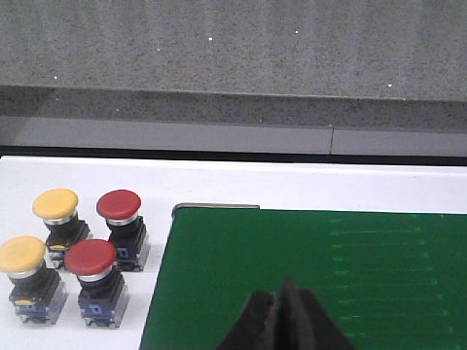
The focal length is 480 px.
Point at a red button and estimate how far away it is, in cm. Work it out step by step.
Pixel: (119, 204)
Edges: (97, 205), (140, 205)
Size in the image = 140 - 97 = 43 px
Actual size ≈ 3.7 cm
Depth = focal length × actual size / size in the image = 480 × 3.7 / 43 = 41.3 cm
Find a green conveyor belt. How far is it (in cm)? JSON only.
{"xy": [411, 284], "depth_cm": 37.5}
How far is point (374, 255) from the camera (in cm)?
39.7
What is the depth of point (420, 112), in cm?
55.5
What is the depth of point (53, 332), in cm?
41.5
